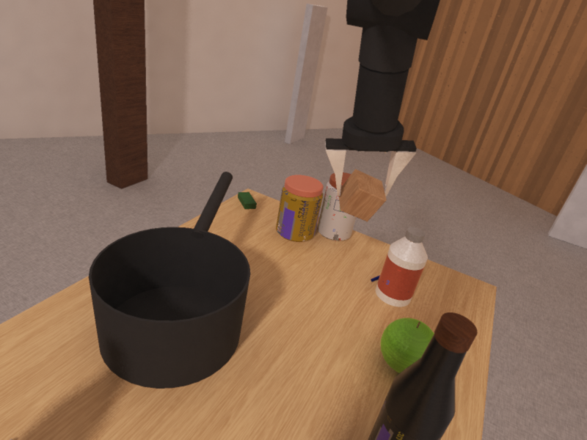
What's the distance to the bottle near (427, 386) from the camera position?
roughly 34.7cm

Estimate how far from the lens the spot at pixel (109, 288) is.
roughly 55.7cm

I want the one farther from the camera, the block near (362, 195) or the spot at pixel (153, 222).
the spot at pixel (153, 222)

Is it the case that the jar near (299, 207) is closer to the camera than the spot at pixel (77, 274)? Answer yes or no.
yes

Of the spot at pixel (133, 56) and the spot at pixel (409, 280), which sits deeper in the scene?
the spot at pixel (133, 56)

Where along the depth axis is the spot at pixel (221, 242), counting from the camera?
roughly 59.7cm

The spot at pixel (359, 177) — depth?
roughly 55.2cm

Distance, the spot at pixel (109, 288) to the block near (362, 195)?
roughly 37.6cm

